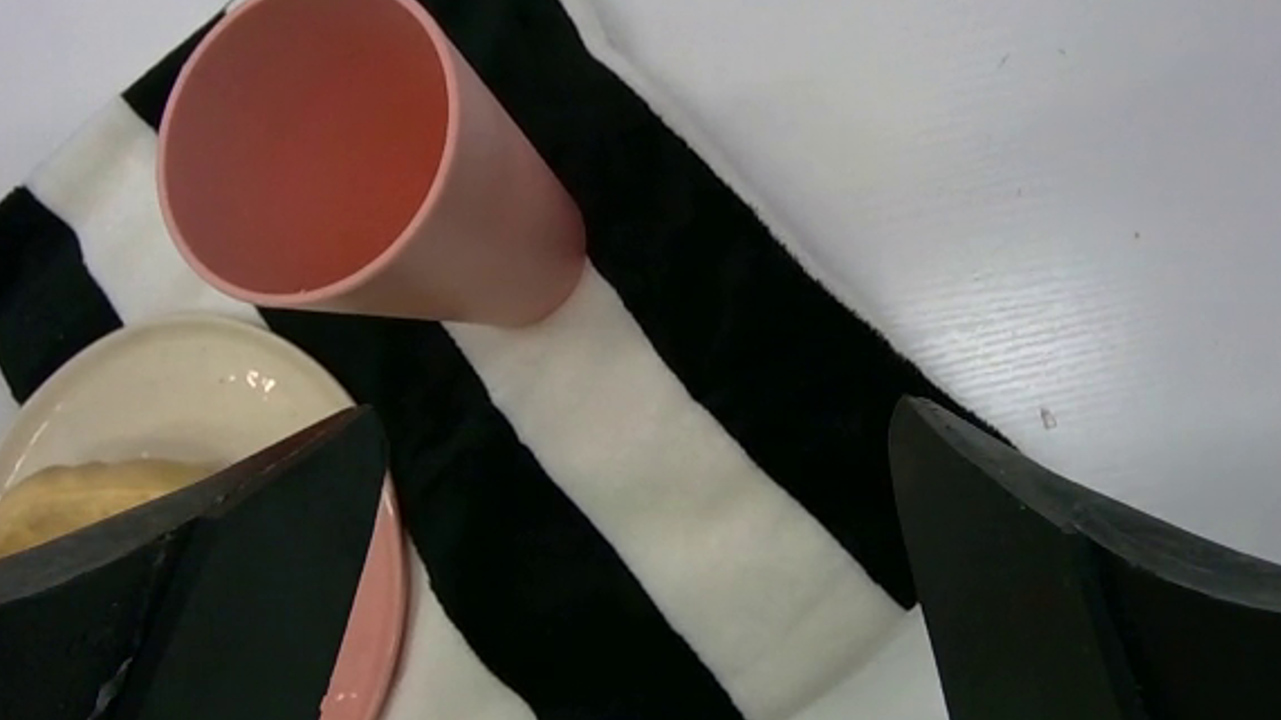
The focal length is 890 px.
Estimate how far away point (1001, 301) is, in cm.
29.3
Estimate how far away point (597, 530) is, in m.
0.308
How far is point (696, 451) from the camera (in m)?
0.304
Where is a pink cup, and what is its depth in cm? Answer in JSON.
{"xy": [344, 173], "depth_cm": 27.9}
